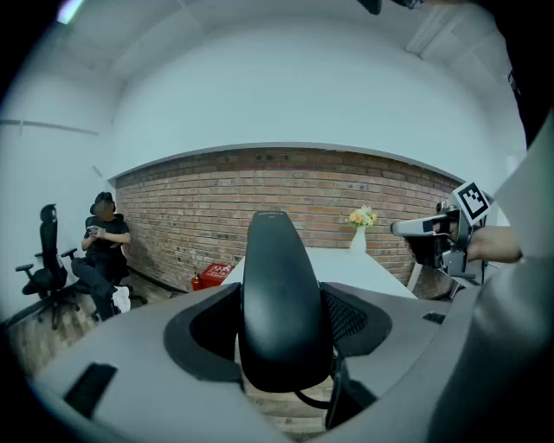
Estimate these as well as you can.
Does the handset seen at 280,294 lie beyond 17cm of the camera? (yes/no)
no
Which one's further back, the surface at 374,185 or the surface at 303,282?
The surface at 374,185 is further.
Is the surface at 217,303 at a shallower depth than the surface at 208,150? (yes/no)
yes
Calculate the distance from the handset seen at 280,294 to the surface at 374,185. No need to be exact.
~103cm
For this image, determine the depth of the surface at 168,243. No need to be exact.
It's about 107cm away.
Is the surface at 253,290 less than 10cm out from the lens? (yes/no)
yes
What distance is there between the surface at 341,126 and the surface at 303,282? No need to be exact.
approx 88cm
